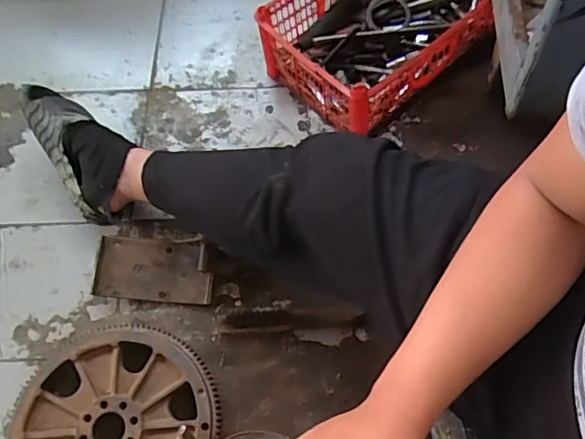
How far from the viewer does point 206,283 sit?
0.872 m

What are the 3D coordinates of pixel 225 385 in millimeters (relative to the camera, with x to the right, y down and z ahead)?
(-104, 262, 805)

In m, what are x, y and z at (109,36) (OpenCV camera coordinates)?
(-0.369, -0.364, 1.142)

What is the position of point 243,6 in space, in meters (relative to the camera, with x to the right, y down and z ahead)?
(-0.096, -0.426, 1.137)

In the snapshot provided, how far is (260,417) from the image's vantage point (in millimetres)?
774

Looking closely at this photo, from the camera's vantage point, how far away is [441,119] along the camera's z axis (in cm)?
96.8

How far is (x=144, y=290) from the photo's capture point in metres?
0.874

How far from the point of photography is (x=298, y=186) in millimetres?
640

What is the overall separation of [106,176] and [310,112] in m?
0.385

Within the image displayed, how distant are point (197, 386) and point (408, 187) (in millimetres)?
429

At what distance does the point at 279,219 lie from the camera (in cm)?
69.8

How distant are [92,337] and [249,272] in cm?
26.5

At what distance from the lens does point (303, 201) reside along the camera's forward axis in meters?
0.639

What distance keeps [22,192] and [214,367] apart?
0.478m

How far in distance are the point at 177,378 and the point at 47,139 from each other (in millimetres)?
460

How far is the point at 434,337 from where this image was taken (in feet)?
1.433

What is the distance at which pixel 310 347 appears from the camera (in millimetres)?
823

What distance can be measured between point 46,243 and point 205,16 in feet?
1.842
